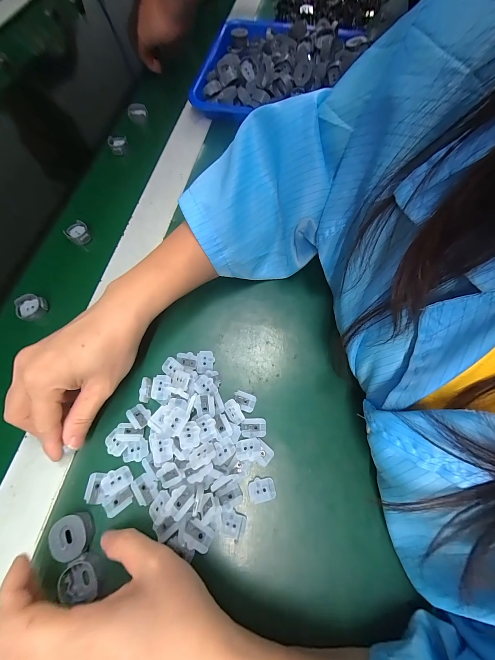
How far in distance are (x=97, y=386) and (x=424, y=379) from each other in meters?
0.23

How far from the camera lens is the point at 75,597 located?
0.19 m

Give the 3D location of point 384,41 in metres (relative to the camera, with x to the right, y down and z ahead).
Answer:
(0.089, -0.188, 0.170)

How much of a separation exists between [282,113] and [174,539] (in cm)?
33.8

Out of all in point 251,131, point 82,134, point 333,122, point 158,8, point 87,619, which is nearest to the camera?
point 87,619

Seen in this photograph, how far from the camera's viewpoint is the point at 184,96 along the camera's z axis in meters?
0.58

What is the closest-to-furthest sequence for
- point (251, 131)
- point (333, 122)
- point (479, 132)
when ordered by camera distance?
point (479, 132)
point (333, 122)
point (251, 131)

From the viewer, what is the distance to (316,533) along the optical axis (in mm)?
208

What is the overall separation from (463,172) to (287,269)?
0.549 feet

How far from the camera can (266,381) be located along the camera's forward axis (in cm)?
25.1

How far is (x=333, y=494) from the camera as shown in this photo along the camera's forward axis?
218 millimetres

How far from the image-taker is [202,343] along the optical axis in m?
0.26

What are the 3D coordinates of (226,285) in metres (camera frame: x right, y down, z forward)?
(-0.022, -0.048, 0.280)

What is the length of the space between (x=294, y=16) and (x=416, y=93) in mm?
518

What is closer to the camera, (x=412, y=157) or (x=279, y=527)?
(x=412, y=157)

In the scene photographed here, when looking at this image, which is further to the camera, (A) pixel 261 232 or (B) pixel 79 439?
(A) pixel 261 232

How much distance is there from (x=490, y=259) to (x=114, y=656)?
10.97 inches

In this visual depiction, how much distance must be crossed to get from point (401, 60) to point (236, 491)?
304 millimetres

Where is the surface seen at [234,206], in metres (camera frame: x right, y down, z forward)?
(-0.011, -0.107, 0.226)

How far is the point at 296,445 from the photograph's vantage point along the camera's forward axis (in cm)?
22.9

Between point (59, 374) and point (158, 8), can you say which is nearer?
point (59, 374)

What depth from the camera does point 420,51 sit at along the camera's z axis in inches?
5.44

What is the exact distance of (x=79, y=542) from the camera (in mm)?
191
